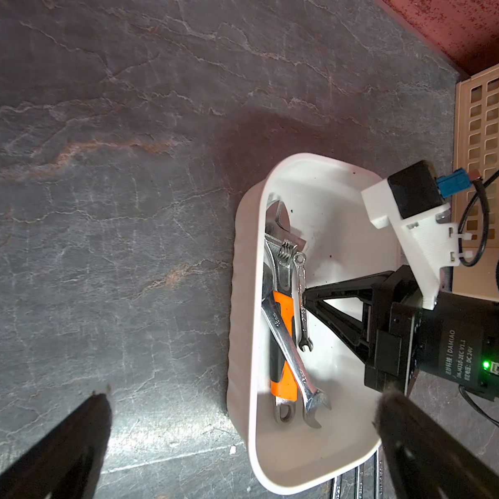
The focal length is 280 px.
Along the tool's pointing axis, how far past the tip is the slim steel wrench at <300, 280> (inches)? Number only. 7.1
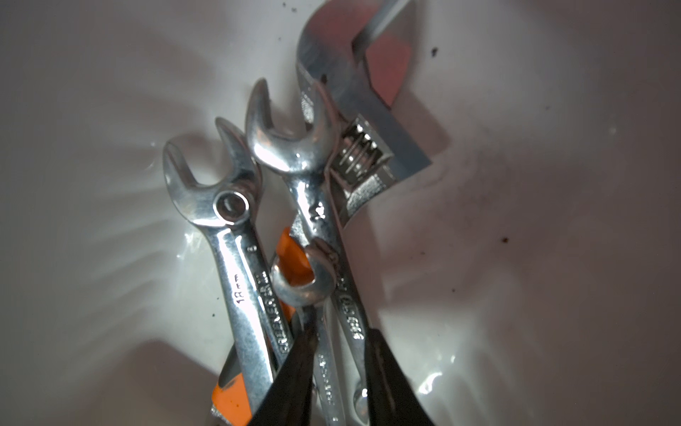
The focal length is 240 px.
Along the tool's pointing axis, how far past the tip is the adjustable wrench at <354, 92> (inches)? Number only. 0.9
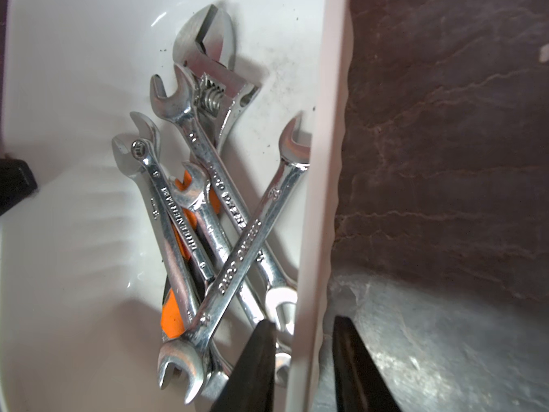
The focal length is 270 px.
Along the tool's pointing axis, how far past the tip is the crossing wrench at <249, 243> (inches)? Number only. 2.0
